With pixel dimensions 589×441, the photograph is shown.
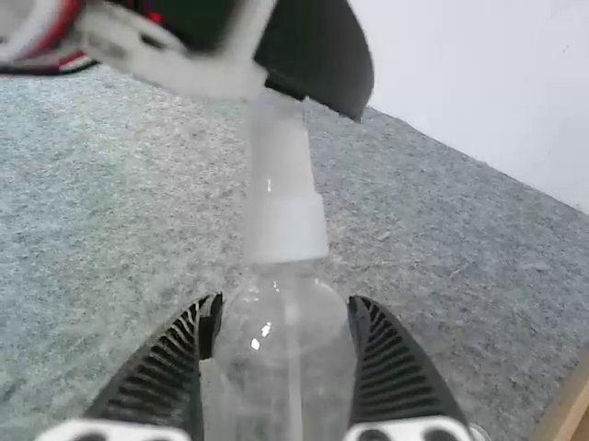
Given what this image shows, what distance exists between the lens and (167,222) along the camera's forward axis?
0.299 m

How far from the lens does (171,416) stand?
0.080 meters

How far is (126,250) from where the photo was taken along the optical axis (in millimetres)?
280

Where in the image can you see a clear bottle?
(281, 359)

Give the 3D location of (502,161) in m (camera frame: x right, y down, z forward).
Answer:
(0.192, -0.057, 0.399)

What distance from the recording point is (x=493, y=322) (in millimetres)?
268

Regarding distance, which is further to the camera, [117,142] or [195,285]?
[117,142]

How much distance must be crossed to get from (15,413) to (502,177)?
390 millimetres

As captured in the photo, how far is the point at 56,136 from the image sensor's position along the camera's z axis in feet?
1.189

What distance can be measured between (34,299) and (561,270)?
0.355 metres

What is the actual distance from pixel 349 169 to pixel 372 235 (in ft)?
0.254

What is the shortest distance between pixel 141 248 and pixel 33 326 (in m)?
0.075

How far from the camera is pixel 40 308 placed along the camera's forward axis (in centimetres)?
24.7

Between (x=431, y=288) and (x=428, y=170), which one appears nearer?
(x=431, y=288)

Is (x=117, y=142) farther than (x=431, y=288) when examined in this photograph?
Yes

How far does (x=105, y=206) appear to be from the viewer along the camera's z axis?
1.006 ft

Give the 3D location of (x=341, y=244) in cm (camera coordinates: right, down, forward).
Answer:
(2.8, 1.7, 30.0)

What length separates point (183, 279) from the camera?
268 mm
